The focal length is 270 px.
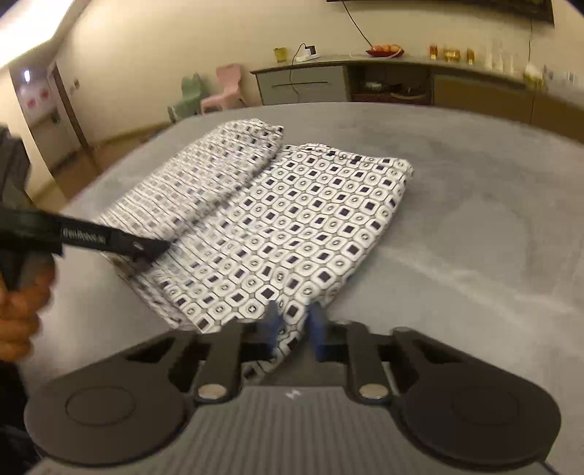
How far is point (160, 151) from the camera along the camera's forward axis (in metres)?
0.516

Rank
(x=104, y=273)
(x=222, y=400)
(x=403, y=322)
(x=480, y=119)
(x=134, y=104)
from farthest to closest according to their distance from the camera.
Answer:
(x=134, y=104)
(x=480, y=119)
(x=104, y=273)
(x=403, y=322)
(x=222, y=400)

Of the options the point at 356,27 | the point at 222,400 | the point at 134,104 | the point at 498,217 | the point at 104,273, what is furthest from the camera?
the point at 134,104

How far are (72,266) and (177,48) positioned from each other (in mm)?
2493

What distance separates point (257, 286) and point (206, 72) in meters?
2.442

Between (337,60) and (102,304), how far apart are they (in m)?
1.584

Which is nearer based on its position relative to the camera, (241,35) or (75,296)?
(75,296)

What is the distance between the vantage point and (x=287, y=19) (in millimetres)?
1365

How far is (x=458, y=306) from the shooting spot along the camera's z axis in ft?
0.531

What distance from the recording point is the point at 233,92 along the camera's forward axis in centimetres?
182.7

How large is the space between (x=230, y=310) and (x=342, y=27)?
6.080ft

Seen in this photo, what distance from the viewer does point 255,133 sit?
12.63 inches

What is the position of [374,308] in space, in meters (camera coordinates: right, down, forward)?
(0.054, 0.039, 0.177)

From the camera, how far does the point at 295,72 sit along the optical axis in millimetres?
1360

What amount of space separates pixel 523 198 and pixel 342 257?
0.227m

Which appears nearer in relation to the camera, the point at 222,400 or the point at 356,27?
the point at 222,400

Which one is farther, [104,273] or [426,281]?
[104,273]

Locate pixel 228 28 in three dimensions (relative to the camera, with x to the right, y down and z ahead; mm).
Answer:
(-514, -1711, 1539)

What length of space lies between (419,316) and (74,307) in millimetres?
337

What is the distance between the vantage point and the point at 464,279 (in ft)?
0.575

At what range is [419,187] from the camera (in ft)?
0.849

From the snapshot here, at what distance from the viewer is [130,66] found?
6.796ft

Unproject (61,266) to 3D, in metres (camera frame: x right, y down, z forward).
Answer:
(-0.343, 0.022, 0.291)
